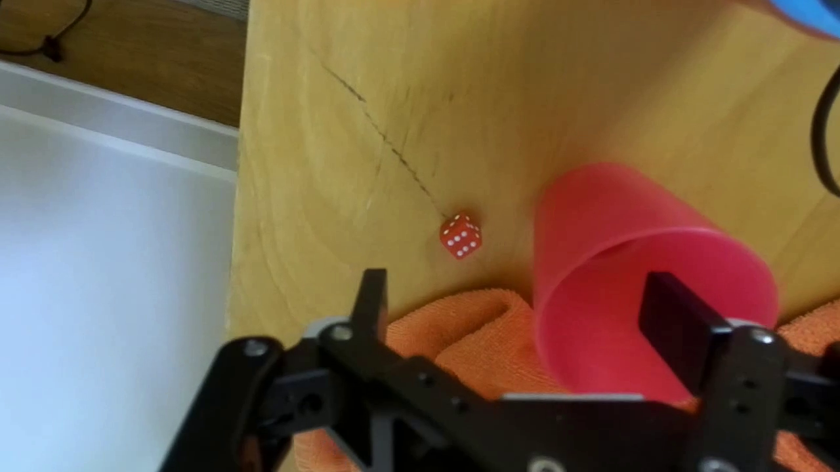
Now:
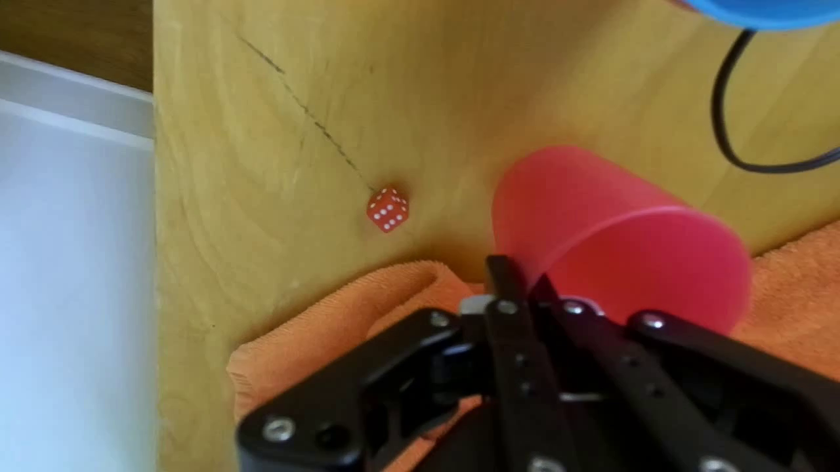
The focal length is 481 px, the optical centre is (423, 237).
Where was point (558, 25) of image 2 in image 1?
[644, 52]
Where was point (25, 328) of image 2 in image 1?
[91, 343]
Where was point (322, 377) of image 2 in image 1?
on the gripper
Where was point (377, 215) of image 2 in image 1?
[450, 241]
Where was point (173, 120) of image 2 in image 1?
[256, 148]
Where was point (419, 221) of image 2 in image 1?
[491, 249]
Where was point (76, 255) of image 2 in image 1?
[139, 274]
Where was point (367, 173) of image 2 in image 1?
[441, 199]
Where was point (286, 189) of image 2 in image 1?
[359, 214]
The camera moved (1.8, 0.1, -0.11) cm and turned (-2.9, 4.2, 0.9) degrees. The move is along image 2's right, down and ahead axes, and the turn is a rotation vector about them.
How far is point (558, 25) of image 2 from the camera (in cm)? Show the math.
Same point in image 1: (644, 52)
Lens distortion: small
Without the rotation = (644, 52) rotated by (2.9, -4.2, -0.9) degrees = (604, 26)
Parallax in x = 604 - 558 = 46 px
Pixels from centre = 604 - 423 = 181 px
Depth = (focal length * move right - pixels from centre * move ahead) / parallax = (481 * 1.8 - 181 * (-0.11)) / 46 = (865.8 - (-19.91)) / 46 = 885.71 / 46 = 19.3 cm
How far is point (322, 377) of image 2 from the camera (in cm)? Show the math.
Same point in image 1: it moves with the camera, so can't triangulate
Depth by eye ~ 9.8 cm
